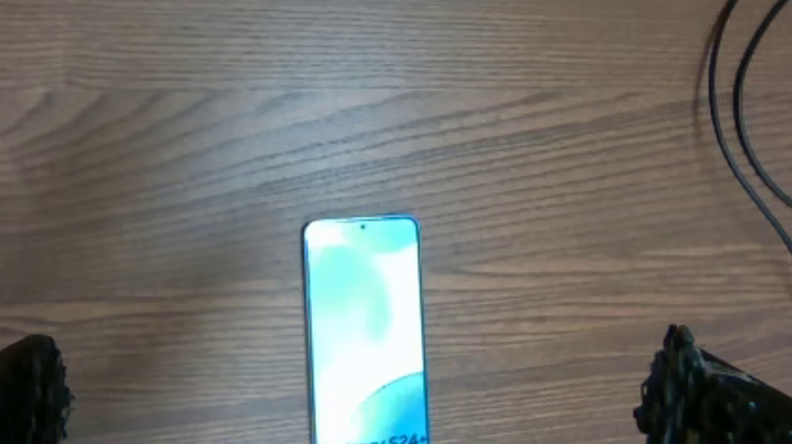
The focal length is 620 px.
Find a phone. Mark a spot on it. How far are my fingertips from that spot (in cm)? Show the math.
Where the fingertips would meet: pixel (360, 371), depth ≈ 9.5 cm
Phone: pixel (371, 426), depth ≈ 38.7 cm
Ahead = object depth - fingertip depth = 38.7 - 9.5 = 29.2 cm
Right of the fingertips ≈ 0.4 cm
Down from the fingertips ≈ 13.8 cm
Total distance = √(ahead² + right² + down²) = √(29.2² + 0.4² + 13.8²) = 32.3 cm
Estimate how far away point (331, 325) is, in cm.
38.6
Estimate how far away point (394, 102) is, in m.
0.413
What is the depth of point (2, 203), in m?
0.350
